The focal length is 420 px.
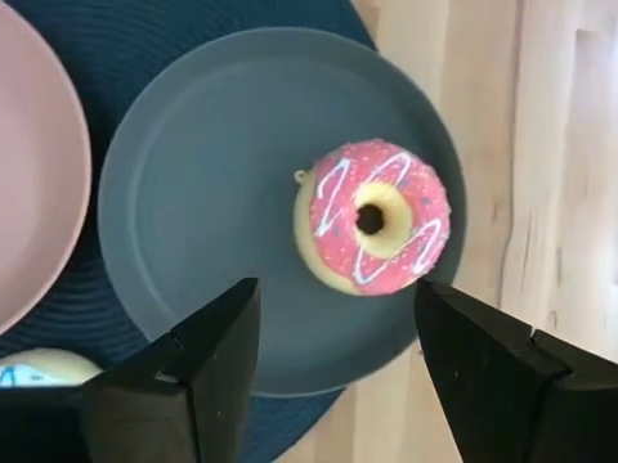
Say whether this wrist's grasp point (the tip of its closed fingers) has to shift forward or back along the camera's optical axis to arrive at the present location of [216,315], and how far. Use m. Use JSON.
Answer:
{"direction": "back", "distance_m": 0.027}

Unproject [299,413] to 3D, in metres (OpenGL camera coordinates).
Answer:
(-0.006, -0.106, -0.243)

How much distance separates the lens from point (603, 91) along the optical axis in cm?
27.1

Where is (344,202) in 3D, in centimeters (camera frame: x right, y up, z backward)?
(1.8, 1.5, -21.2)

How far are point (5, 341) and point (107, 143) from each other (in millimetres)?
120

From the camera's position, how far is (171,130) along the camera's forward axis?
229 millimetres

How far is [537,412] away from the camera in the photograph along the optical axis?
65mm

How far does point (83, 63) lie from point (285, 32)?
11.1 centimetres

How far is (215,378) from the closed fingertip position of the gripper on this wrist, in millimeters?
48

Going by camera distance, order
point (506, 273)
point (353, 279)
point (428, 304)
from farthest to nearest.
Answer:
point (506, 273) > point (353, 279) > point (428, 304)

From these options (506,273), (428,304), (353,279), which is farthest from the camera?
(506,273)

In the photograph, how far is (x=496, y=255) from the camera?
10.32 inches

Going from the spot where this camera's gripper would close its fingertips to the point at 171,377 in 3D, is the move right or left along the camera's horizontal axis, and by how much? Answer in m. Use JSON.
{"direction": "left", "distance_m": 0.030}

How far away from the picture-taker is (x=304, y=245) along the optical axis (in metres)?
0.216

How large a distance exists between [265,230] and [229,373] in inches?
6.50

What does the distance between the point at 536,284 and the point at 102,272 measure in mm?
261

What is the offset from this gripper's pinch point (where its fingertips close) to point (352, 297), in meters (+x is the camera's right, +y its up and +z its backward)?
(0.015, -0.020, -0.135)

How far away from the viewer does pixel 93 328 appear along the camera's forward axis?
22.9cm

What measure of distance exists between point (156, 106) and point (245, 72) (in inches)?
2.06

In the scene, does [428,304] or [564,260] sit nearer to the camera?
[428,304]

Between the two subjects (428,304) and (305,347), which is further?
(305,347)

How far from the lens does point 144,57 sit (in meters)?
0.229

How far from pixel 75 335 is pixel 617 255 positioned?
0.336 metres

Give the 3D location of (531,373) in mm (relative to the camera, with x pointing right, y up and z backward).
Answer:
(35, -22, -65)

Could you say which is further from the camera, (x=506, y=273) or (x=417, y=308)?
(x=506, y=273)

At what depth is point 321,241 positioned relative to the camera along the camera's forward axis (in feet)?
0.689

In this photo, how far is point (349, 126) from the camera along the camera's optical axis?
0.244 m
